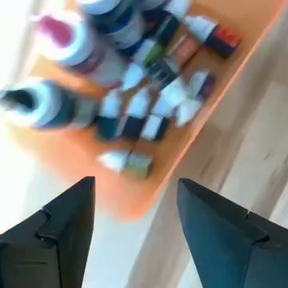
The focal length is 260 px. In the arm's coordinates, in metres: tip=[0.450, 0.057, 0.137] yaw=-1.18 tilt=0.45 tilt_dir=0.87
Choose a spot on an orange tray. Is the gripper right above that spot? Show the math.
Orange tray: pixel (223, 76)
Spot straight below the gripper: (158, 173)
Error right in the image ≈ 0.054 m
Error up in the image ≈ 0.082 m
Image right, in the arm's axes = (cos(yaw), sin(yaw)) = (cos(-1.18), sin(-1.18)) = (0.381, -0.925)
Image up, in the arm's axes = (-sin(yaw), cos(yaw)) = (0.925, 0.381)
Move = error right × image right + error up × image up = 0.054 × (0.381, -0.925) + 0.082 × (0.925, 0.381) = (0.096, -0.019) m
Target = tip + move = (0.450, 0.057) + (0.096, -0.019) = (0.546, 0.038) m
Length of the move = √(0.096² + (-0.019)²) = 0.098 m
Lined up (within 0.02 m)? 0.098 ≥ 0.02, so no
